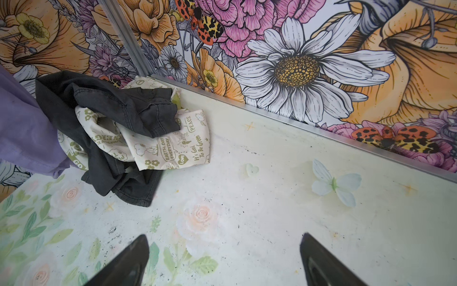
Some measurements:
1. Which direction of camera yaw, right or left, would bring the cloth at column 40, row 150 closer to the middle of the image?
left
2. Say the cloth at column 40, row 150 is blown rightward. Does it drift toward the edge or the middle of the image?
the middle
